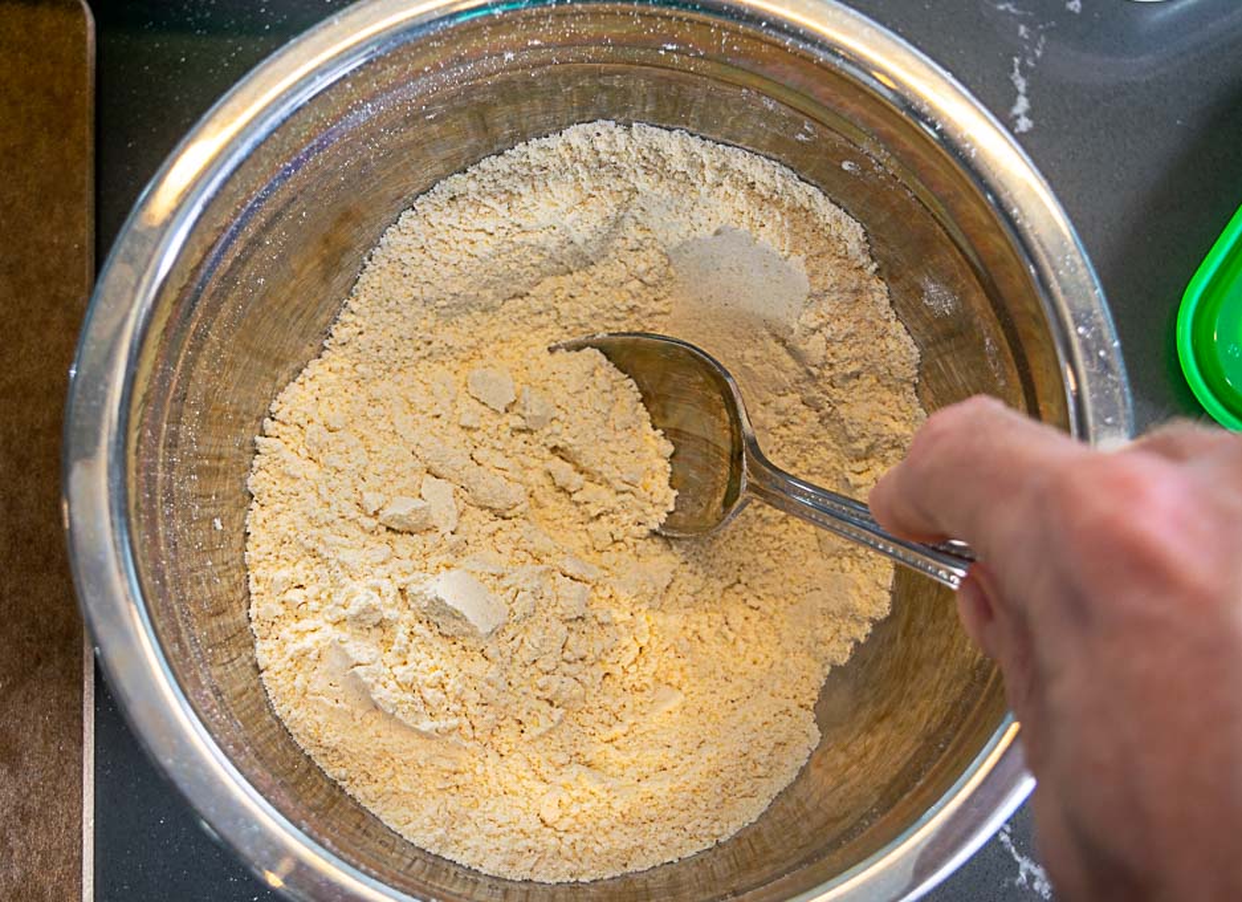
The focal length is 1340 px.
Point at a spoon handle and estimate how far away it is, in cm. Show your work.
Pixel: (852, 520)
Opposite edges: (746, 470), (964, 576)
Size in pixels = √((964 - 746)² + (576 - 470)²) = 242 px
Physical size ≈ 6.0 cm
Distance from the camera = focal length · physical size / size in pixels = 1340 · 6.0 / 242 = 33.2 cm
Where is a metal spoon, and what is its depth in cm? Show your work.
Pixel: (737, 455)
Opposite edges: (574, 340), (956, 586)
Size in pixels = √((956 - 574)² + (586 - 340)²) = 454 px
Physical size ≈ 12.8 cm
Distance from the camera = focal length · physical size / size in pixels = 1340 · 12.8 / 454 = 37.8 cm
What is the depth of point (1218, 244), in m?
0.402
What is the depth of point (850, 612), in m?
0.368
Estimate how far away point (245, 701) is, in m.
0.348
